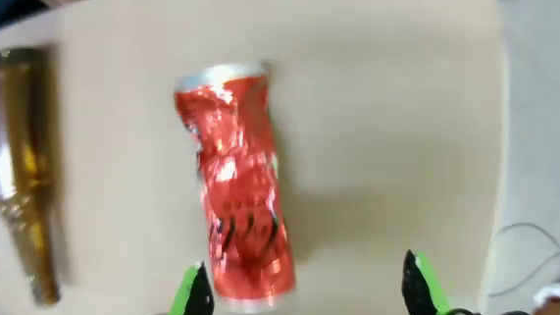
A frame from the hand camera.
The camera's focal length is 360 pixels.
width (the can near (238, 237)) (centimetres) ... 4.1
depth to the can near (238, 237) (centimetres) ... 18.7
